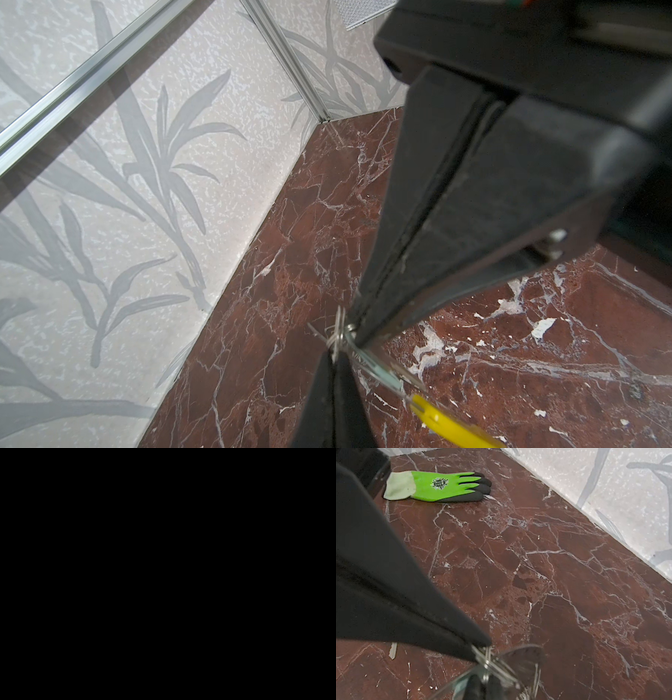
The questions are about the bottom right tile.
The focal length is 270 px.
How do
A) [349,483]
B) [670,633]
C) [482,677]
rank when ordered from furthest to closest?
[670,633]
[482,677]
[349,483]

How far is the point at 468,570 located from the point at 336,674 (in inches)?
9.06

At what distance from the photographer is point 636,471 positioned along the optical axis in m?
0.555

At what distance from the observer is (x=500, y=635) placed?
40.2 cm

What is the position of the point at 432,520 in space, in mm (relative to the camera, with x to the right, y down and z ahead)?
(-145, -101, 519)

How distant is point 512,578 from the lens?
1.543 feet

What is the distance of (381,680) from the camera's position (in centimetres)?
33.1

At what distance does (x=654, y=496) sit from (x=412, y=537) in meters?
0.484

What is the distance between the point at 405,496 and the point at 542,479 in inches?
14.31

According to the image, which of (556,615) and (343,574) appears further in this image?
(556,615)

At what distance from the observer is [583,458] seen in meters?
0.629

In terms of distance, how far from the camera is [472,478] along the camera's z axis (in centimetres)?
59.7

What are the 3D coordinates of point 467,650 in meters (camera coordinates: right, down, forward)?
(-0.014, 0.025, 0.101)

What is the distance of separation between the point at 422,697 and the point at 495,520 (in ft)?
1.120

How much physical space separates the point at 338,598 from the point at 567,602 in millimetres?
423

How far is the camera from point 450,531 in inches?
20.09

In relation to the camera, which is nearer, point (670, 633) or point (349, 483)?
point (349, 483)

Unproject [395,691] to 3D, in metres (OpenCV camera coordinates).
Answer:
(-0.131, 0.128, 0.327)

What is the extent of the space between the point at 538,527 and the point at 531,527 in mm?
17

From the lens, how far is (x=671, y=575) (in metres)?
0.579

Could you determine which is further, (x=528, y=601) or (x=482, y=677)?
(x=528, y=601)

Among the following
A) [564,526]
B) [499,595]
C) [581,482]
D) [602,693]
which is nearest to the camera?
[602,693]

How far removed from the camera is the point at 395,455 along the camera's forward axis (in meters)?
0.699
